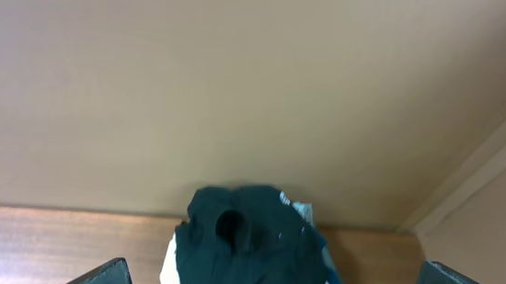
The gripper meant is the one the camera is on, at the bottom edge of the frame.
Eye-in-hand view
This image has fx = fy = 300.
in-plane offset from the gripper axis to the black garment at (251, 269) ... 42 mm left, 238 mm down.
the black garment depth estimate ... 419 mm.
